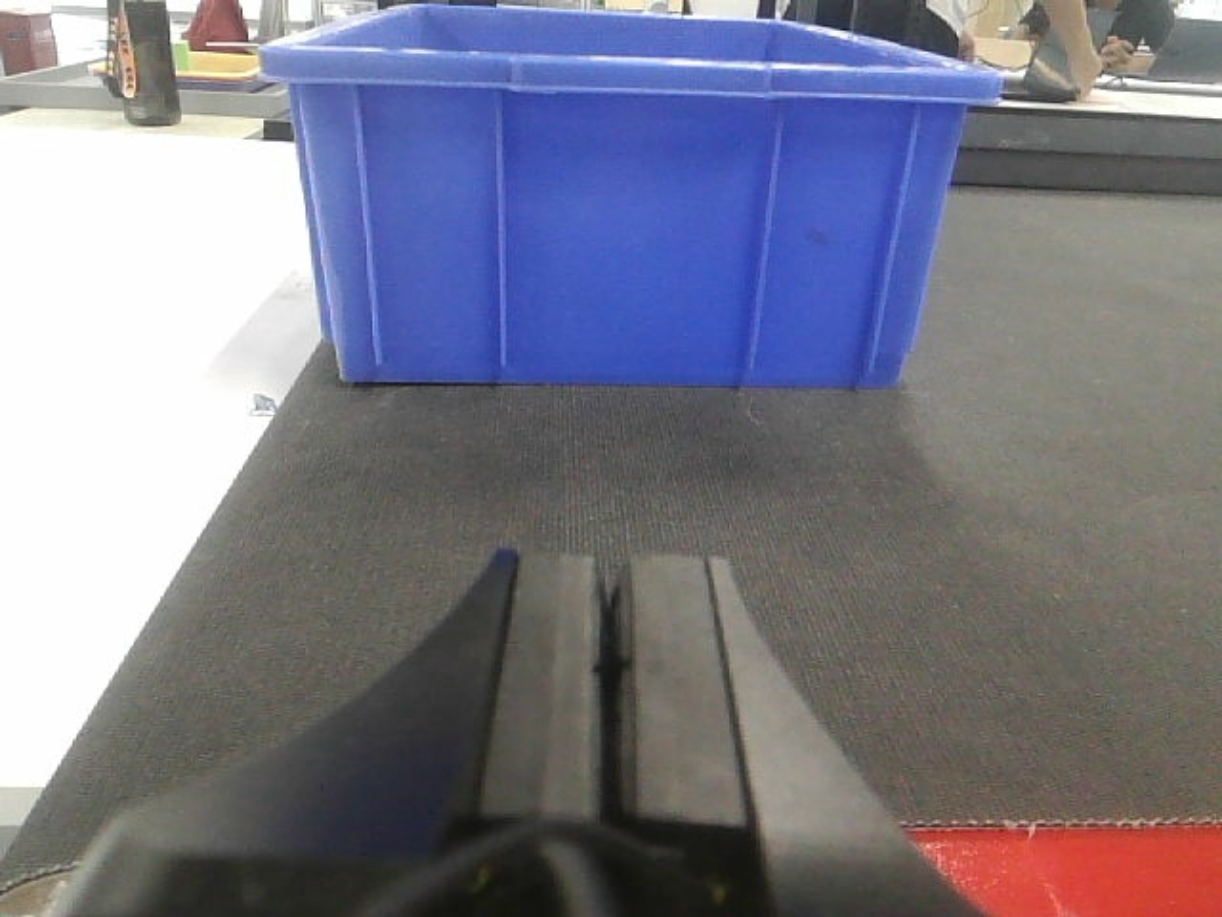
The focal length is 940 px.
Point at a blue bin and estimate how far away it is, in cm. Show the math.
Location: (554, 195)
Edge pixels: (304, 192), (944, 199)
Size in pixels = √((944 - 304)² + (199 - 192)²) = 640 px
True size ≈ 31.7 cm
Distance = focal length · true size / size in pixels = 940 · 31.7 / 640 = 46.6 cm
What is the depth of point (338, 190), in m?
0.453
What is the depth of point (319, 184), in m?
0.452
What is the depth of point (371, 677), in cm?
30.0
